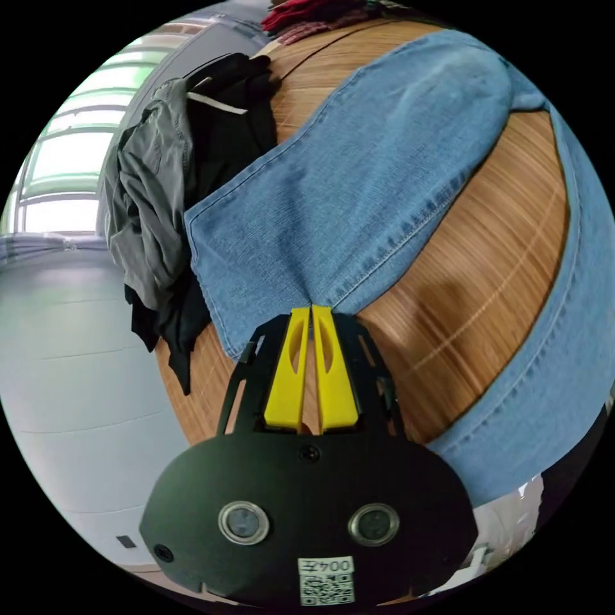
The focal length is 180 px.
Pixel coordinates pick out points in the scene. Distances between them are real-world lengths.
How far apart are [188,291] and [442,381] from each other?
0.405 m

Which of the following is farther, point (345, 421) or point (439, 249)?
point (439, 249)

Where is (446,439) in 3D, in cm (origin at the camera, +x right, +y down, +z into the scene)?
(12.8, 11.9, 11.6)

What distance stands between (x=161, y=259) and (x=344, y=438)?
1.127ft

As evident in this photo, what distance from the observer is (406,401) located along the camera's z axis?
0.474ft

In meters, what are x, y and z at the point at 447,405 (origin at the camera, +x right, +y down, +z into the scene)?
(0.123, 0.082, 0.123)

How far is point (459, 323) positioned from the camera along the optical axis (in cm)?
12.0

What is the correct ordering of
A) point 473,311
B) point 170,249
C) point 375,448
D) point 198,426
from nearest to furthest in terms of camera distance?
point 375,448
point 473,311
point 170,249
point 198,426

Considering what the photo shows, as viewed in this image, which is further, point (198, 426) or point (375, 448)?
point (198, 426)

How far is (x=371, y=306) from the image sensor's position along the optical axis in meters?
0.161

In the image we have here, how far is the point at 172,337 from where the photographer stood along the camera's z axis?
1.221 ft

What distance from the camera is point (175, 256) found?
0.242 meters

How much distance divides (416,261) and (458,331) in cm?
7.0

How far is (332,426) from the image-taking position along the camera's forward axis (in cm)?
6.1

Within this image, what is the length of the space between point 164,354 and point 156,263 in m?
0.452

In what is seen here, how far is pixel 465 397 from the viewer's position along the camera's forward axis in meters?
0.115

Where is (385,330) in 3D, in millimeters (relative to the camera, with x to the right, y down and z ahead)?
(67, 15, 156)

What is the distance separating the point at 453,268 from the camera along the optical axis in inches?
4.72

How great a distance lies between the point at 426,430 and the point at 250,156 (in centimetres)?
40.0

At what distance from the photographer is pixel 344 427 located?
0.061m

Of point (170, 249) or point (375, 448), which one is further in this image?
point (170, 249)

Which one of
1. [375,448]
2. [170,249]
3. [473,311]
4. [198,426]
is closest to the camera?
[375,448]

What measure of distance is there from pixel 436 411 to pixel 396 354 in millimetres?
69
